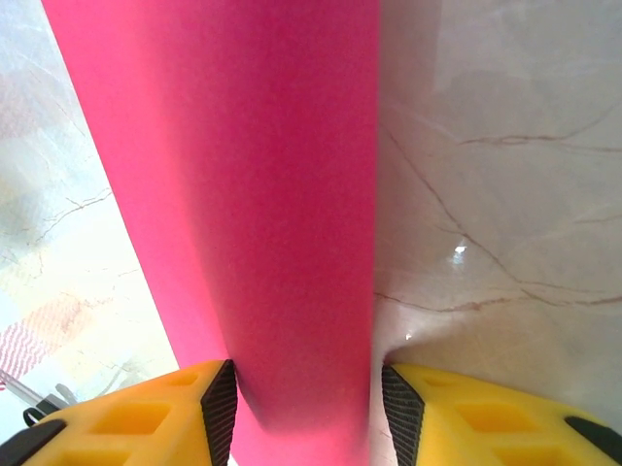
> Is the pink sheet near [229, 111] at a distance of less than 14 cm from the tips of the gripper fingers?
yes
